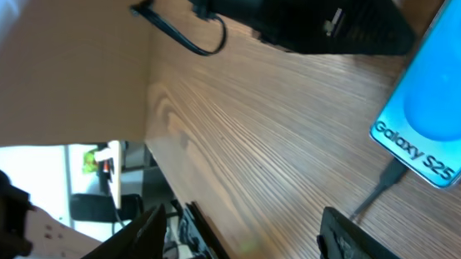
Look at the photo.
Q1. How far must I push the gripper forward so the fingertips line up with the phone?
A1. 9.4 cm more.

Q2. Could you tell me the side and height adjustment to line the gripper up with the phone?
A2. Roughly 13.6 cm to the right and 0.1 cm up.

